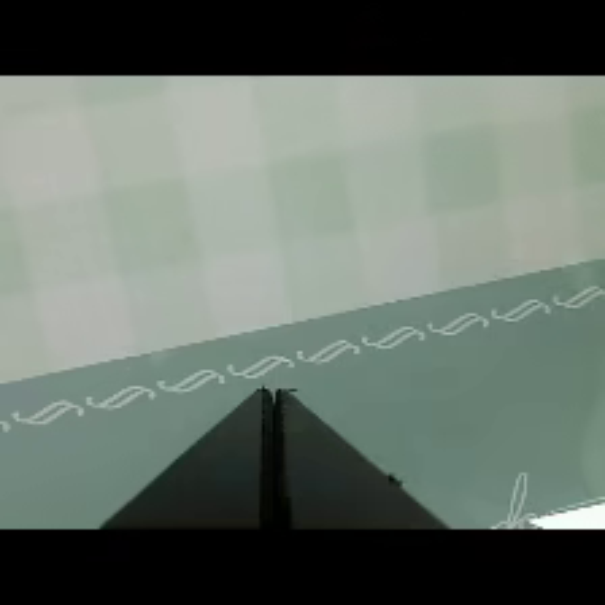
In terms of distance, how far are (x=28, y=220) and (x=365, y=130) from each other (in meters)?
0.167

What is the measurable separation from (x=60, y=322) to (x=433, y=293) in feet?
0.609

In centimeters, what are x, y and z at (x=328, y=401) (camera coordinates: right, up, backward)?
(2.4, -4.5, -33.3)

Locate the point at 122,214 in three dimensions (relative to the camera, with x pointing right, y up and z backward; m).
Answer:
(-0.075, 0.047, -0.307)

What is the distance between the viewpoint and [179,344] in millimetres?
318

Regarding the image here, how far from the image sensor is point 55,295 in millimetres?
307

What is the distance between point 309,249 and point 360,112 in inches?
2.82

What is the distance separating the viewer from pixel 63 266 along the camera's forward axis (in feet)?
1.005

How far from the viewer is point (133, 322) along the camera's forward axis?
0.314m

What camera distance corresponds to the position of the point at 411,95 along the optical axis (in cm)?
32.0

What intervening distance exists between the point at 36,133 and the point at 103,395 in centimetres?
12.7

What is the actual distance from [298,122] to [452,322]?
0.128 meters

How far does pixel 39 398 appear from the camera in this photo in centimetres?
31.3

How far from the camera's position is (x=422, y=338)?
33.6cm

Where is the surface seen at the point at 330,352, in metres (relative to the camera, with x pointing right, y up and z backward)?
(0.025, -0.020, -0.330)

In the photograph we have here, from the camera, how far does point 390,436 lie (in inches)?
13.38

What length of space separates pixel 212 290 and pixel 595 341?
0.680 ft

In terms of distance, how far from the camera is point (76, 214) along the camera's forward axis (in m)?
0.304
